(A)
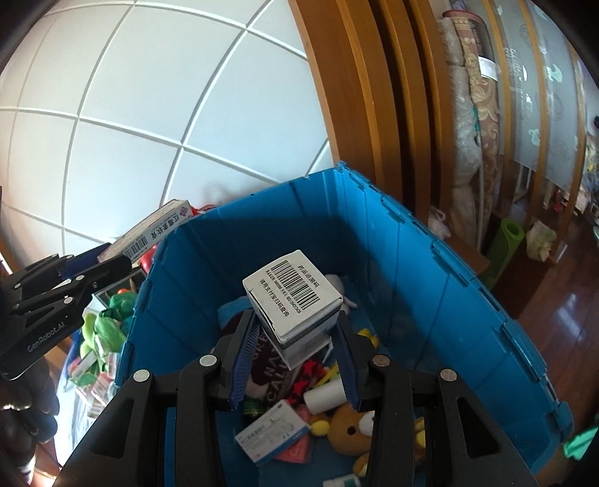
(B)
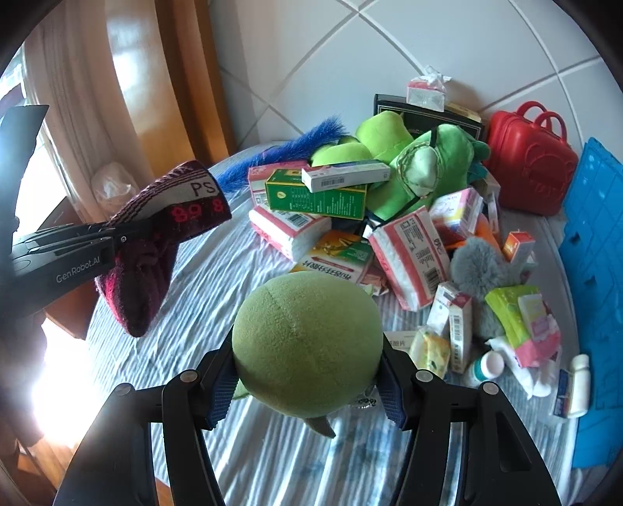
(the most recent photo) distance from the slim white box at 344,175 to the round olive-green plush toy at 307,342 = 11 inches.
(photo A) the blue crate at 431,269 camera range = 9 inches.
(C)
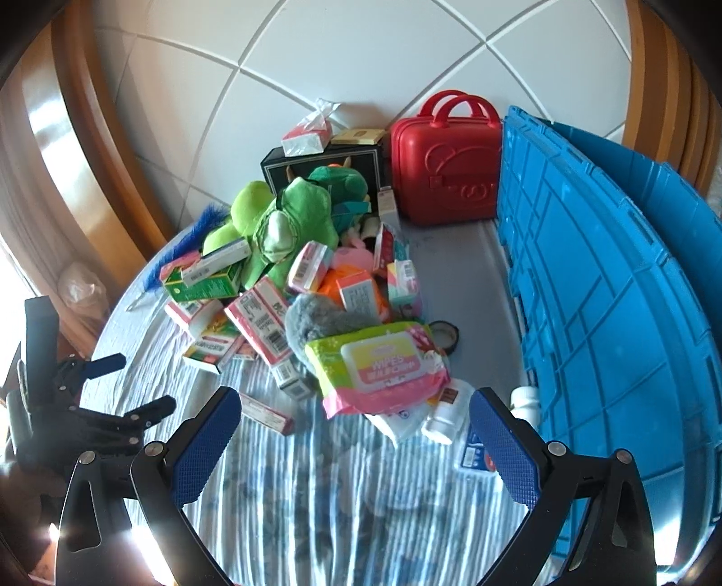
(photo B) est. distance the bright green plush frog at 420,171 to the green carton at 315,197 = 7 inches.
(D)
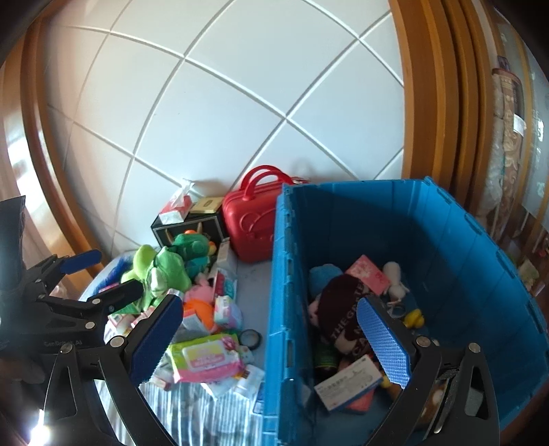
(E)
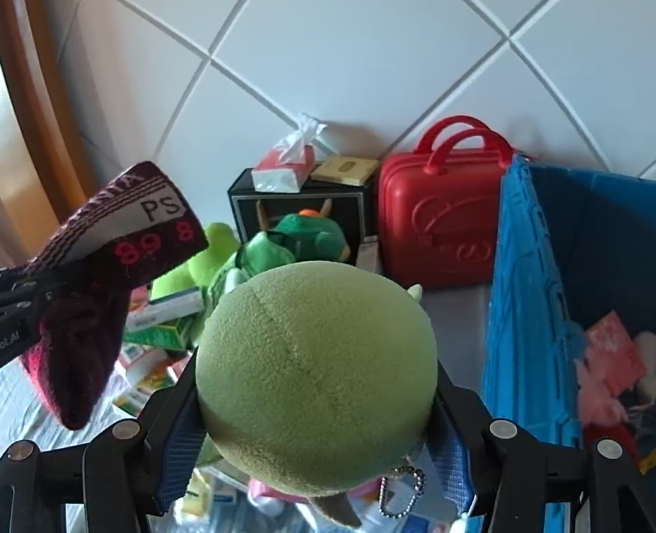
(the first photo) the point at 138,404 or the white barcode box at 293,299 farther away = The white barcode box at 293,299.
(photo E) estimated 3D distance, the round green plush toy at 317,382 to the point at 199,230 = 9 inches.
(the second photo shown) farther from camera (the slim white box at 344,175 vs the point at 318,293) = The slim white box at 344,175.
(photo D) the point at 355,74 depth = 21 inches.
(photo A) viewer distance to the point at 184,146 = 23 inches.
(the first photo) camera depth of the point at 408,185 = 29 inches.
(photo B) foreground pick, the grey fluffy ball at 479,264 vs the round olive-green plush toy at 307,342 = The round olive-green plush toy.
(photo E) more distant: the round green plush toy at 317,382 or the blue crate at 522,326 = The blue crate.
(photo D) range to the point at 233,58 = 20 inches.
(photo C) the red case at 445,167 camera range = 18 inches.
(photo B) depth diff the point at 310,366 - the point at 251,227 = -15 inches.
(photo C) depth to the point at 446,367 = 13 inches.
